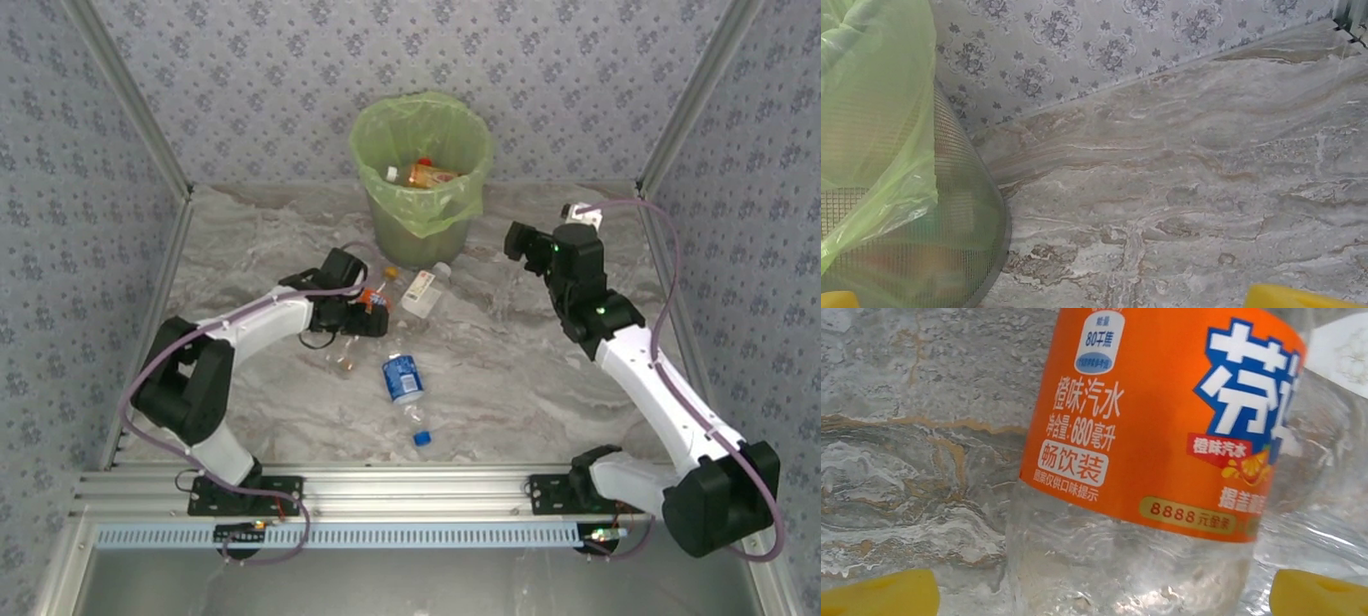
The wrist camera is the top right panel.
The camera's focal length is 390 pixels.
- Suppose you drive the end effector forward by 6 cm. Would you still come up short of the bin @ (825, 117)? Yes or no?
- yes
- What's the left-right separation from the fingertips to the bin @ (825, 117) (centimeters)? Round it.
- 11 cm to the left
